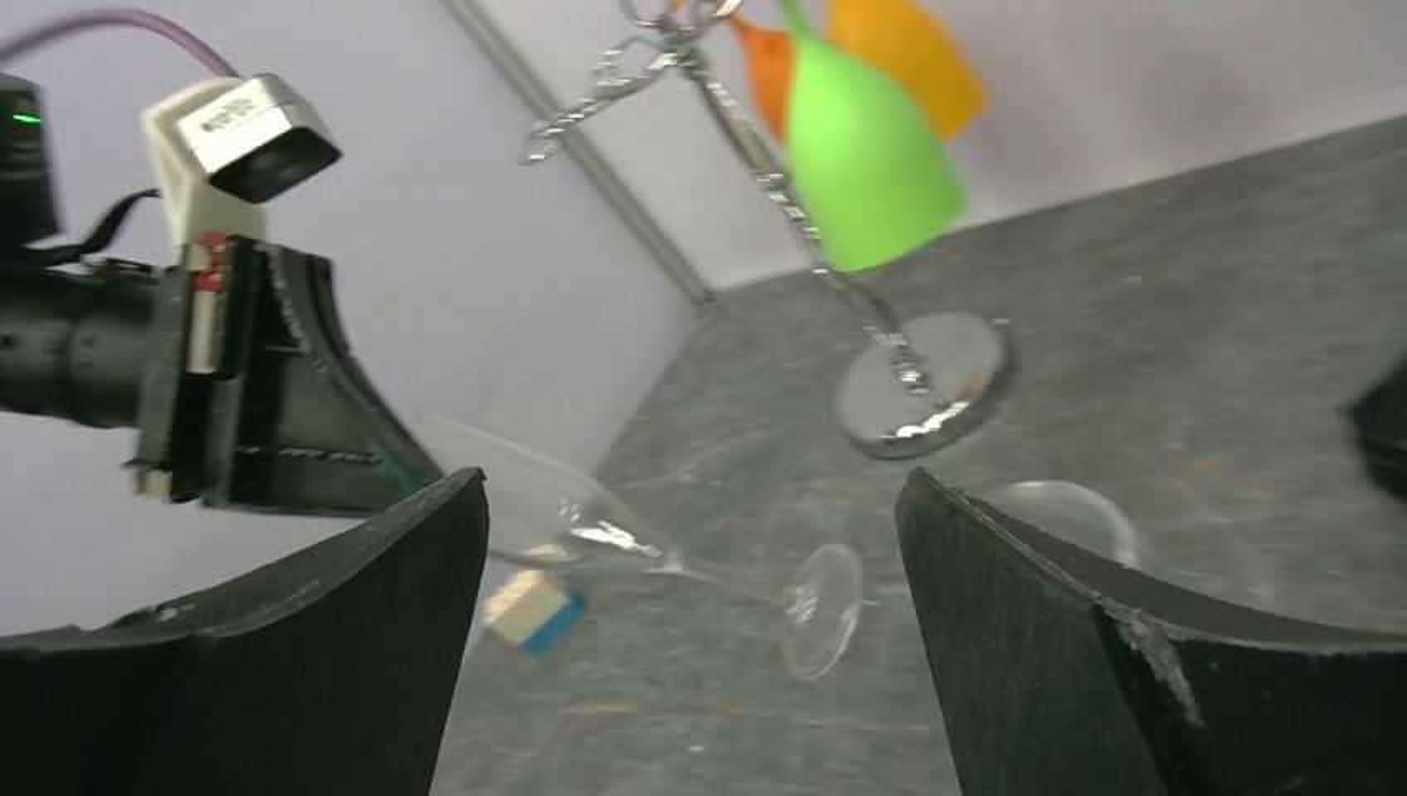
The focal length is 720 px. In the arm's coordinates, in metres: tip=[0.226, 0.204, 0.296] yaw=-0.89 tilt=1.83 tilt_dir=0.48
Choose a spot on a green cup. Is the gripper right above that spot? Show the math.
Green cup: pixel (871, 173)
Where the gripper would land: below the image
Error right in the image: about 0.070 m
Error up in the image: about 0.251 m
Image right, in the arm's axes = (cos(yaw), sin(yaw)) = (cos(-0.89), sin(-0.89)) = (0.629, -0.777)
Image up, in the arm's axes = (-sin(yaw), cos(yaw)) = (0.777, 0.629)
Move = error right * image right + error up * image up = 0.070 * (0.629, -0.777) + 0.251 * (0.777, 0.629) = (0.239, 0.103) m
Target = tip + move = (0.226, 0.204) + (0.239, 0.103) = (0.465, 0.307) m
Length of the move = sqrt(0.239^2 + 0.103^2) = 0.260 m
Lined up (within 0.02 m)? 0.260 >= 0.02, so no
